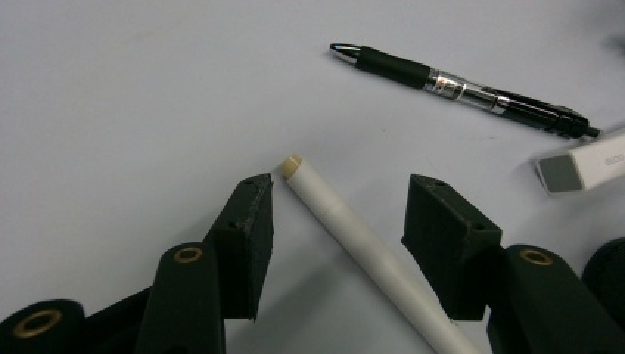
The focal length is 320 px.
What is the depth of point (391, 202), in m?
0.148
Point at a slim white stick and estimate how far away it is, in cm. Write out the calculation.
Position in the image: (354, 238)
Endpoints: (366, 270), (388, 250)
Size in pixels = √((388 - 366)² + (270 - 250)²) = 30 px
Actual size ≈ 1.2 cm
Depth = focal length × actual size / size in pixels = 320 × 1.2 / 30 = 12.8 cm
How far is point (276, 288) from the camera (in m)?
0.129
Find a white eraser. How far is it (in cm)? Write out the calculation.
Position in the image: (585, 164)
Endpoints: (579, 147), (593, 186)
Size in pixels = √((593 - 579)² + (186 - 147)²) = 41 px
Actual size ≈ 1.8 cm
Depth = focal length × actual size / size in pixels = 320 × 1.8 / 41 = 14.0 cm
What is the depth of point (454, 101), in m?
0.174
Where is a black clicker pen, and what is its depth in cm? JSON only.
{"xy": [460, 89], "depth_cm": 16.7}
